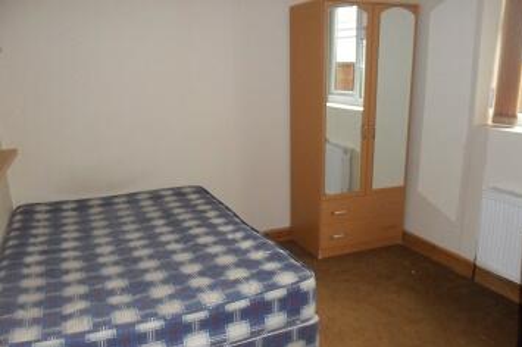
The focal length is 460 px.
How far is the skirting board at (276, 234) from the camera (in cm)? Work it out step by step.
Edges: (264, 235), (291, 230)
True size ≈ 23.6 cm
Apparent size = sqrt((291 - 264)^2 + (235 - 230)^2) = 27 px
Distance = focal length * true size / apparent size = 460 * 23.6 / 27 = 402.1 cm
